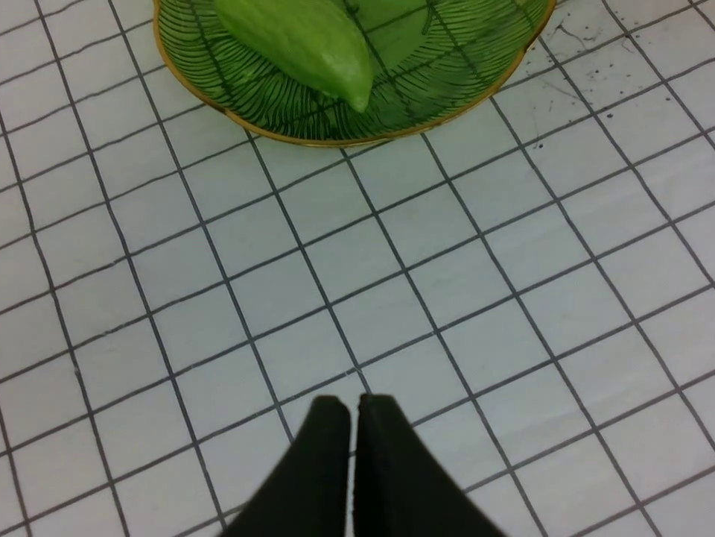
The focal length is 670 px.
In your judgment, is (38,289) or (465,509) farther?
(38,289)

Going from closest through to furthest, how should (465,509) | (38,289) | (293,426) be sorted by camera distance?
(465,509)
(293,426)
(38,289)

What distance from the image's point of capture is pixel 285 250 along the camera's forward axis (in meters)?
0.391

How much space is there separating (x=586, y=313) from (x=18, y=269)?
1.077ft

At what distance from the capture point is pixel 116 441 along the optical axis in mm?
358

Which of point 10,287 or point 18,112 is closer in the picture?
point 10,287

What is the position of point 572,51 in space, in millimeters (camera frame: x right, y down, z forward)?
(133, -134, 425)

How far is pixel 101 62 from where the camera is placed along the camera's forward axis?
44.6cm

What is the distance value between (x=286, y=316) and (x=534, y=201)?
0.515 ft

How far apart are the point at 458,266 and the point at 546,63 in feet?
0.477

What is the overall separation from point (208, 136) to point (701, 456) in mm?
327

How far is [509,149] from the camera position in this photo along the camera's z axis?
40.4 cm

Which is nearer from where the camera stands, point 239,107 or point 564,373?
point 564,373

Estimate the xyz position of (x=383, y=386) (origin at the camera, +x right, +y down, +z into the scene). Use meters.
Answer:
(0.014, 0.063, 0.359)

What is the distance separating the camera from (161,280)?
389mm

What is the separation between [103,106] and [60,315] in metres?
0.141

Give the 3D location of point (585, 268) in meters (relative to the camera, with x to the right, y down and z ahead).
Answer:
(0.126, 0.000, 0.376)

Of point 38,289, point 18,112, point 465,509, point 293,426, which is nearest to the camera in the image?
point 465,509

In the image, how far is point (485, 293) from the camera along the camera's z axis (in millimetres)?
374

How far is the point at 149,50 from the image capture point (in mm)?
447

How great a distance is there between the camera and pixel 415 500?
8.1 centimetres

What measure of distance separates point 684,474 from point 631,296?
0.093 metres

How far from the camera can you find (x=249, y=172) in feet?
1.346
